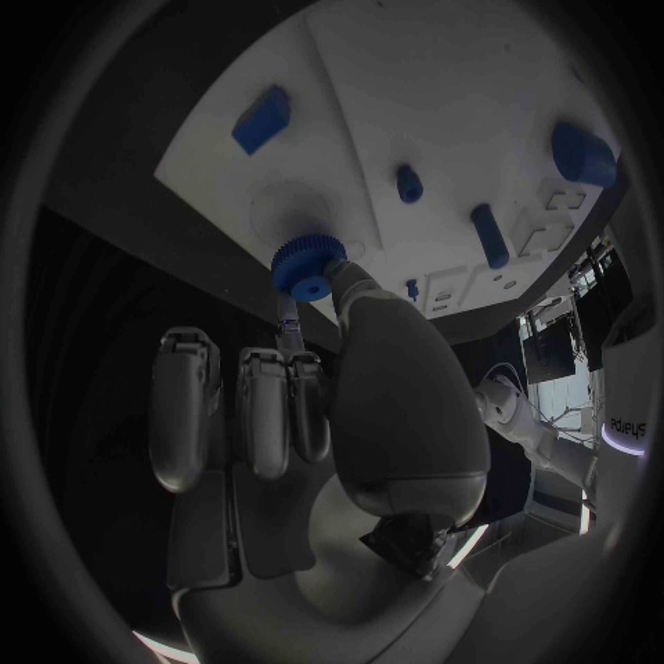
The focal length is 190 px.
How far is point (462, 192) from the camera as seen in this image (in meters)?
0.090

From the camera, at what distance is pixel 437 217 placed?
112mm

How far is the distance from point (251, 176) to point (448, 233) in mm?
151

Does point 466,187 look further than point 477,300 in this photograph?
No

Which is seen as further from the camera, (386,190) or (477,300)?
(477,300)

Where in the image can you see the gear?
[307,262]

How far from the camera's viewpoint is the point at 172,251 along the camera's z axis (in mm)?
141

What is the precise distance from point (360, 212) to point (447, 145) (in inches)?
2.87

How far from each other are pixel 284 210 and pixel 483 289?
29.4 cm

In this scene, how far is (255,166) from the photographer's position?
9.0cm

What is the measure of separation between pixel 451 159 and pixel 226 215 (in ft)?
0.502

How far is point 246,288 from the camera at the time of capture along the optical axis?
21.8 centimetres

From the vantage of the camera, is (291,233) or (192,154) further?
(291,233)

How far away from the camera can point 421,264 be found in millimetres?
189

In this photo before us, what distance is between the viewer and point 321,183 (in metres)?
0.106

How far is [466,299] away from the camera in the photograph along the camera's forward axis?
0.829 feet

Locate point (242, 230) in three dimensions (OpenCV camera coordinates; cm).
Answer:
(-6.9, -6.6, 13.3)

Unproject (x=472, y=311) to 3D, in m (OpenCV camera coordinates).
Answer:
(0.318, -0.035, 0.333)
